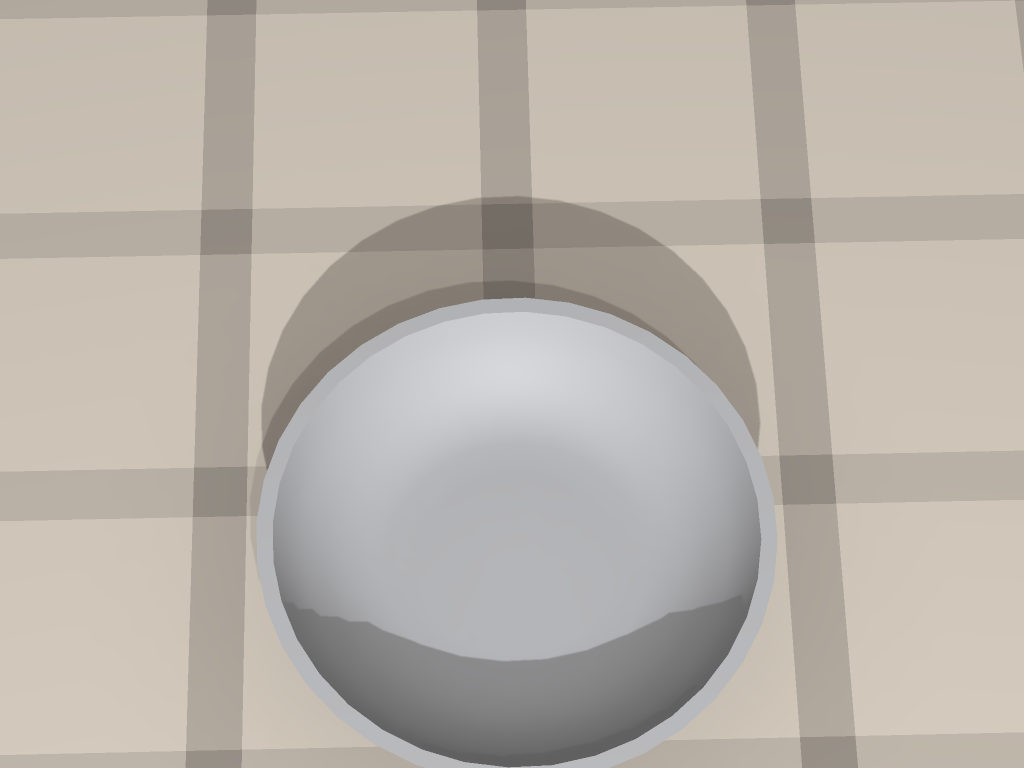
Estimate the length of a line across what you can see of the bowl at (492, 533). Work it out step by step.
True size ~ 9.5 cm
Endpoints: (257, 533), (776, 533)
Size in the image = 776 - 257 = 519 px
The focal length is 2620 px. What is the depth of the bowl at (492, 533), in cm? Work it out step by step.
Distance = focal length * true size / size in the image = 2620 * 9.5 / 519 = 48.0 cm
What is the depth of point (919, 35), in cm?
55.0
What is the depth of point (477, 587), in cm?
49.3
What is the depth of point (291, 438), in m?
0.488
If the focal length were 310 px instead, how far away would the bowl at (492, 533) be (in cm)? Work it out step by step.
Distance = focal length * true size / size in the image = 310 * 9.5 / 519 = 5.7 cm
